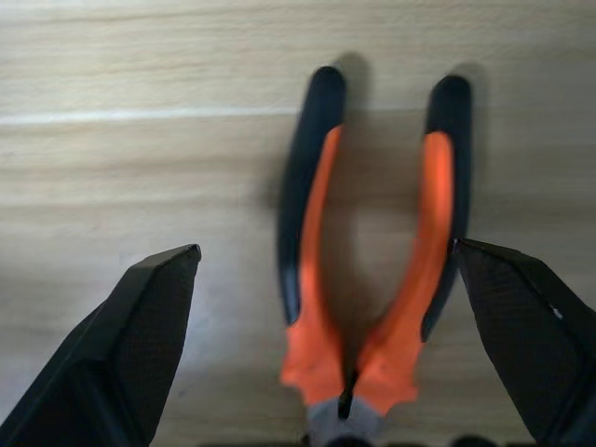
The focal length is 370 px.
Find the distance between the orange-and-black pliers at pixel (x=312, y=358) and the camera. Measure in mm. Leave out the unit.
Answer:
113
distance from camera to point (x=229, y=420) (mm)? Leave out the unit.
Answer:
140
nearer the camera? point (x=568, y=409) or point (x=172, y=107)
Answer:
point (x=568, y=409)
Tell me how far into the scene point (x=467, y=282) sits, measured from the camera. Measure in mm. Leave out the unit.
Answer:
95
